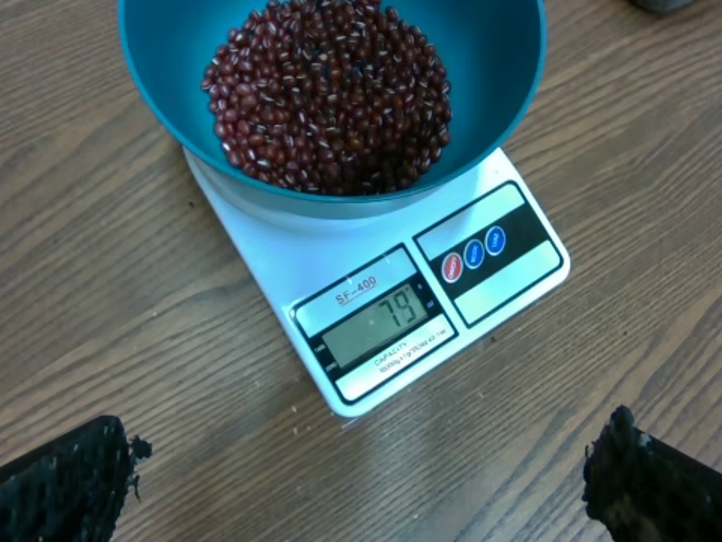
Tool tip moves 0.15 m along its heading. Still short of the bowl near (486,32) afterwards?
yes

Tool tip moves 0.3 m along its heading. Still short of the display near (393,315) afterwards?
no

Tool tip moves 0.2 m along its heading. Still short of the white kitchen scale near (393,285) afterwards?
no

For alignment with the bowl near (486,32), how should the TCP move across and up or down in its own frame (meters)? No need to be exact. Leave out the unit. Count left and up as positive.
[-0.05, 0.07]

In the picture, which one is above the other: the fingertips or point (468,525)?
the fingertips

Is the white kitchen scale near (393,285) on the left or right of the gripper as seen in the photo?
right

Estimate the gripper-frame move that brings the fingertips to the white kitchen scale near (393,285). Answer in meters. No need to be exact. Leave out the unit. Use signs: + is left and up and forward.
[-0.01, -0.04, 0.15]

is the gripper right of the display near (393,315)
no

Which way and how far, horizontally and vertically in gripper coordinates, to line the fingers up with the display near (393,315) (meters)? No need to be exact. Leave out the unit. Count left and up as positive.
[-0.01, -0.06]

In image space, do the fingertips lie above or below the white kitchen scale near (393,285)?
below

